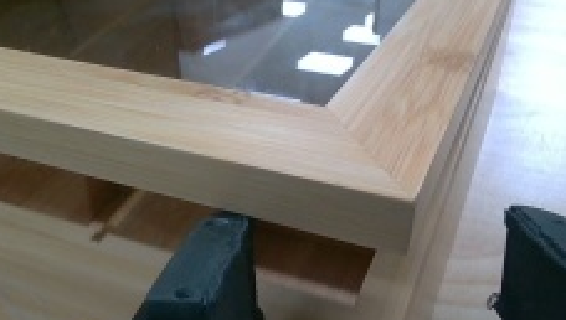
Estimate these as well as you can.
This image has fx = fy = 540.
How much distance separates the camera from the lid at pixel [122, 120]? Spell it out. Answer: Ten centimetres
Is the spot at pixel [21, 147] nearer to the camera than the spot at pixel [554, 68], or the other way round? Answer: The spot at pixel [21, 147]
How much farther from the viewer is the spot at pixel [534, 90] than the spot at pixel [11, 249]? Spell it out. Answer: Fifteen centimetres
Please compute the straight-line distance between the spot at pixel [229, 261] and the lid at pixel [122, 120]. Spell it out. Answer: Four centimetres
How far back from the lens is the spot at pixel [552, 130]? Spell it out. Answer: Twenty-seven centimetres
